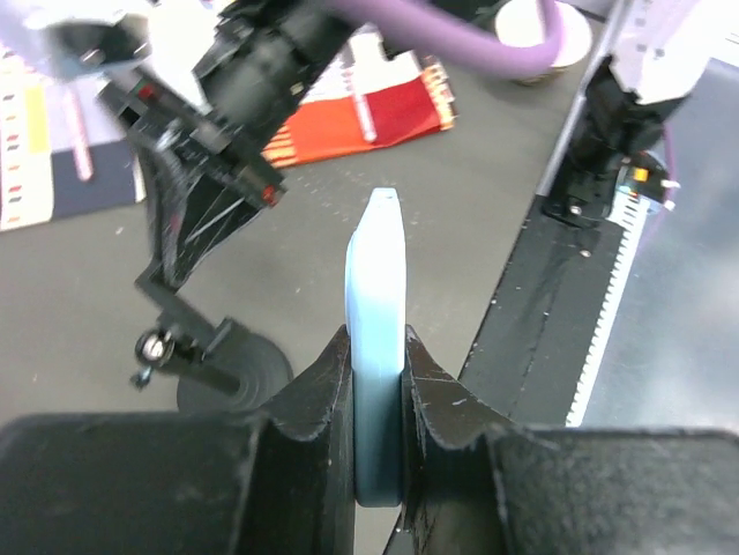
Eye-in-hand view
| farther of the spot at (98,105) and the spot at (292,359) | The spot at (98,105) |
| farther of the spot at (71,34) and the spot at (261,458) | The spot at (71,34) |
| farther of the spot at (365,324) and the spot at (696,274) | The spot at (696,274) |
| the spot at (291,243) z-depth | 50.4 centimetres |
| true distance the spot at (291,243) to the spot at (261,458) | 47.5 centimetres |
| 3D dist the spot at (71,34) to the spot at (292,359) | 34.7 centimetres |
